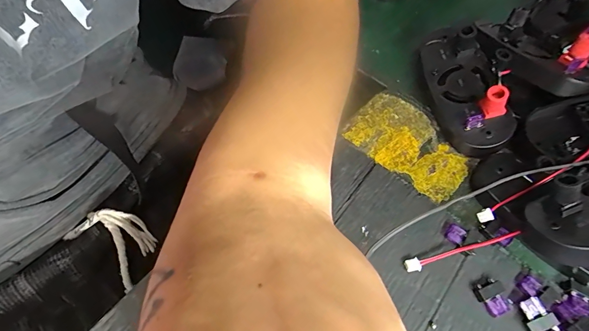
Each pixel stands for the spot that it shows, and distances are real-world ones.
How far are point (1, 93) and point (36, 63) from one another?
0.031m

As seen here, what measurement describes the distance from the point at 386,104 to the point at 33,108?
0.900 ft

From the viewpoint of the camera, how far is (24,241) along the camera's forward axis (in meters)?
0.289

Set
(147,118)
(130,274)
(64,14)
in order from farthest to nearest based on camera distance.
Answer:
(147,118)
(130,274)
(64,14)

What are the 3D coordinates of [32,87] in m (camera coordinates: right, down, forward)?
(-0.168, -0.050, 0.220)

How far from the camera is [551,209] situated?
0.207 meters

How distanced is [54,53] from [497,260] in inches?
12.78

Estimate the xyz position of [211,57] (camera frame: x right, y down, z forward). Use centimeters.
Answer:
(-32.1, -41.7, 131.8)

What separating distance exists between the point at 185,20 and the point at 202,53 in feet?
0.716

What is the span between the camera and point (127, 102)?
0.332 meters

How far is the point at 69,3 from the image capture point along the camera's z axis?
20.7cm

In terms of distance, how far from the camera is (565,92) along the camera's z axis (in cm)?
26.0

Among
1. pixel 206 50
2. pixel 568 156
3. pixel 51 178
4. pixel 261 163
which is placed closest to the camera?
pixel 261 163

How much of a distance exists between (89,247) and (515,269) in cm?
31.8

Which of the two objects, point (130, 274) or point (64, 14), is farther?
point (130, 274)

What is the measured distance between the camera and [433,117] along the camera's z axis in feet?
0.930

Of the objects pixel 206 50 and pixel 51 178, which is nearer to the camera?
pixel 51 178

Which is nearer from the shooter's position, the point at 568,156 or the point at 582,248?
the point at 582,248

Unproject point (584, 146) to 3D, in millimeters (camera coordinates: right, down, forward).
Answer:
(205, -13, 242)

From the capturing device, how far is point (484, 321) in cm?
20.7

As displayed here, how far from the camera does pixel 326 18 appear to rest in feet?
0.756

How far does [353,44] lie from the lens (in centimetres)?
22.5

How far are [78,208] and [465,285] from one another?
0.318 metres
